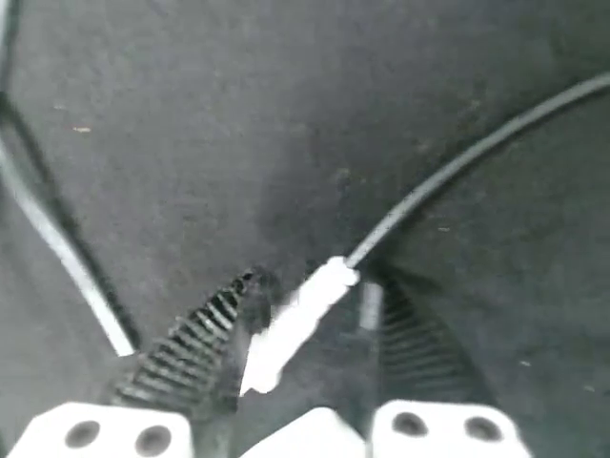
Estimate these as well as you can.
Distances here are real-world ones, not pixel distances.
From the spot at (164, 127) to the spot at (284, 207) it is 1.5 inches.
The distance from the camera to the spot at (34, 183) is 5.2 inches.
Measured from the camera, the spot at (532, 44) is 3.5 inches away.
